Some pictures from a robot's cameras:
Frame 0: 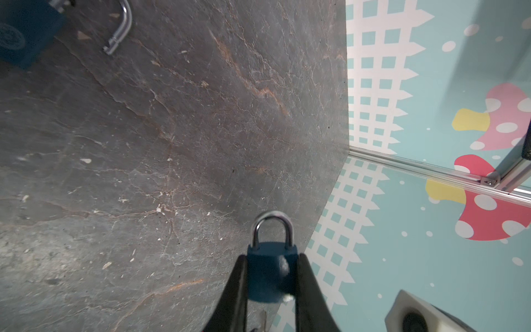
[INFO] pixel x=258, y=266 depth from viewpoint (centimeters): 8.2
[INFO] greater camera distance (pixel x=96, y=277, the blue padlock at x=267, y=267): pixel x=96, y=277
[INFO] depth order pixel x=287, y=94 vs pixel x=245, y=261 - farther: pixel x=287, y=94
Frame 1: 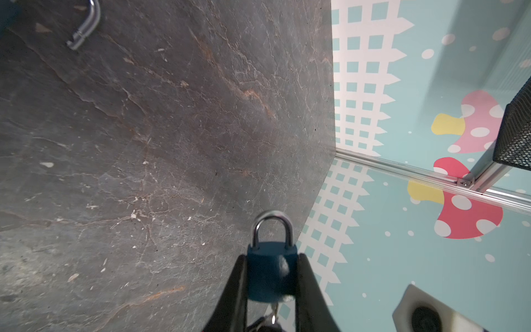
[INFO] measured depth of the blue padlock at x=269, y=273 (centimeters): 8.0
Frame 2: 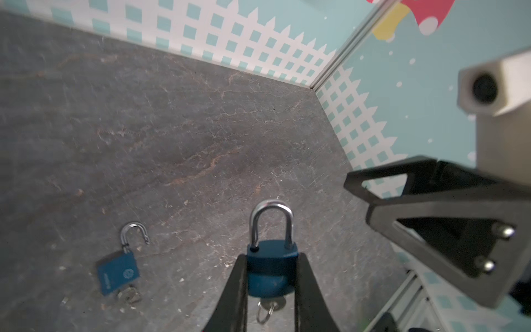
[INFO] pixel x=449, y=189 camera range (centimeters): 15.2
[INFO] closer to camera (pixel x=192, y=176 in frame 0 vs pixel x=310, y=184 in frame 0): pixel x=192, y=176 in frame 0
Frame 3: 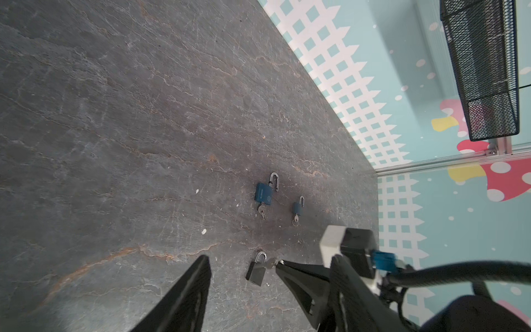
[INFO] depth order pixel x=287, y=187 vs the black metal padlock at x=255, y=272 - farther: pixel x=287, y=187
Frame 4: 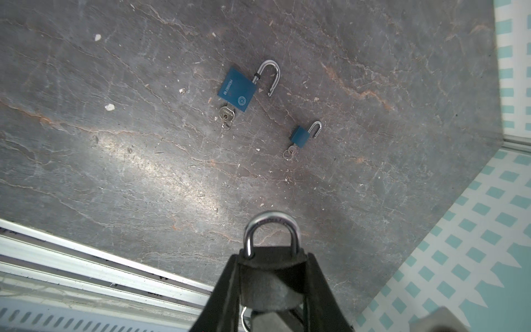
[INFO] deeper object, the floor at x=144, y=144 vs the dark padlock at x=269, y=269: floor
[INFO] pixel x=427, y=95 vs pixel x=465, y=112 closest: pixel x=427, y=95
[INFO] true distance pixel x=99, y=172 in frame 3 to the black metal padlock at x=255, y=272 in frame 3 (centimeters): 26.9
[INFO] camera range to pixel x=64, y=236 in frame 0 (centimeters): 13.3
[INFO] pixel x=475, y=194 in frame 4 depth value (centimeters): 57.2
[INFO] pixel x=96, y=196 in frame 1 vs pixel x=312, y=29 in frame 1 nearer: pixel x=96, y=196 in frame 1
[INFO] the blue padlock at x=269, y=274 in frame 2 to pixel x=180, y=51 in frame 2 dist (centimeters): 61.1
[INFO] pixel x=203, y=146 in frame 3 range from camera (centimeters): 31.7
